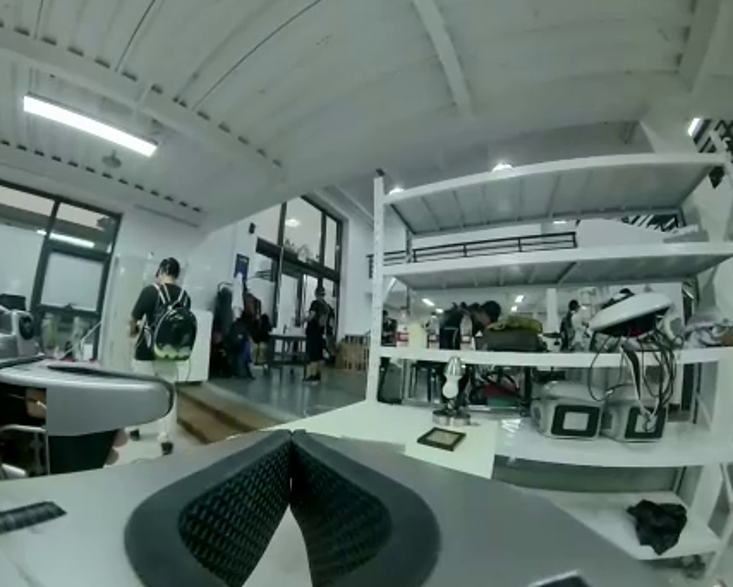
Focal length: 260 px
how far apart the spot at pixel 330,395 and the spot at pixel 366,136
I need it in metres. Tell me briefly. 2.97 metres or so.
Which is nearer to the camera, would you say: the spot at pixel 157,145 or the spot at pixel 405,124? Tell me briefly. I'd say the spot at pixel 157,145.
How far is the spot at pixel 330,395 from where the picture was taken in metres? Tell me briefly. 3.20 metres.
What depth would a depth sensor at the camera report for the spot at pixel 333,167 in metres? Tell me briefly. Approximately 2.42 metres.
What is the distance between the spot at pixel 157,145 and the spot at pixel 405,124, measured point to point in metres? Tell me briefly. Roughly 2.10 metres.
